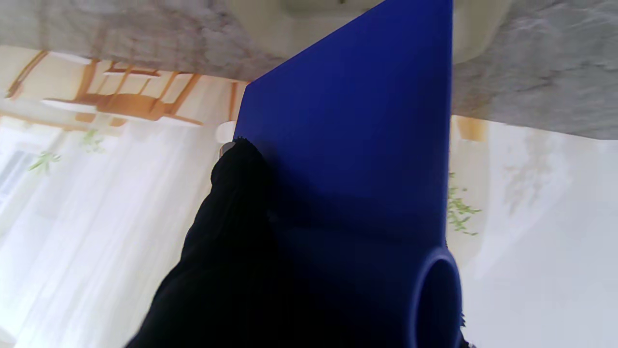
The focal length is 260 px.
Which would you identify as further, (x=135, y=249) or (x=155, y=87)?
(x=155, y=87)

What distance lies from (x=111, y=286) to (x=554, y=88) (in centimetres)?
69.4

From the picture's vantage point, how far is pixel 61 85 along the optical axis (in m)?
0.598

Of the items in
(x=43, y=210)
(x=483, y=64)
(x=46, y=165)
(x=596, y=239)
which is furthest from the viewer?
(x=46, y=165)

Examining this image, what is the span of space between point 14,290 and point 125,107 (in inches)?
14.67

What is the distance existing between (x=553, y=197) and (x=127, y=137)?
0.758 metres

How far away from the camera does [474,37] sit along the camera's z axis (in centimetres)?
22.4

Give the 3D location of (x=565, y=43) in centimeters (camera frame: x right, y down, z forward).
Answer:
(26.3, -13.3, 25.7)

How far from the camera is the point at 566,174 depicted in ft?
1.379

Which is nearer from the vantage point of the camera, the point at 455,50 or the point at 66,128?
the point at 455,50

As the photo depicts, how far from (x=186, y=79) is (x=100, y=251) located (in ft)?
1.200

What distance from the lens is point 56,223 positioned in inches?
18.46

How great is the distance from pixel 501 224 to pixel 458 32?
305 millimetres

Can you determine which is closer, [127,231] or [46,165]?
[127,231]

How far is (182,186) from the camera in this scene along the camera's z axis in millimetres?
466

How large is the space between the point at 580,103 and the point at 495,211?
7.03 inches

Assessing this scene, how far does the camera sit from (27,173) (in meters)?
0.524

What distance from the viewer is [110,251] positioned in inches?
17.28

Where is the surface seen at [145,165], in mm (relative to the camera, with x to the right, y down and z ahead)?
(-292, -24, 491)

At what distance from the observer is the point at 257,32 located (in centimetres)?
27.7

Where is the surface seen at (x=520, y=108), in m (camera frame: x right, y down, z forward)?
(0.335, -0.105, 0.399)

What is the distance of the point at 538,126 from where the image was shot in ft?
1.445

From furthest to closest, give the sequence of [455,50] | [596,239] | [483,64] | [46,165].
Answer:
1. [46,165]
2. [596,239]
3. [483,64]
4. [455,50]
